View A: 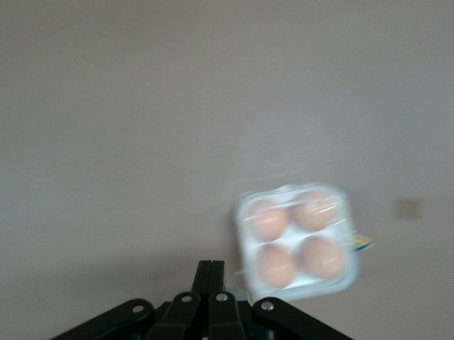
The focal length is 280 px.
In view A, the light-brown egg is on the right.
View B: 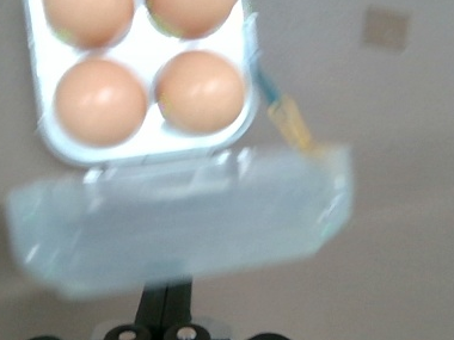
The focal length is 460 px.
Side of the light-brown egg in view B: left.
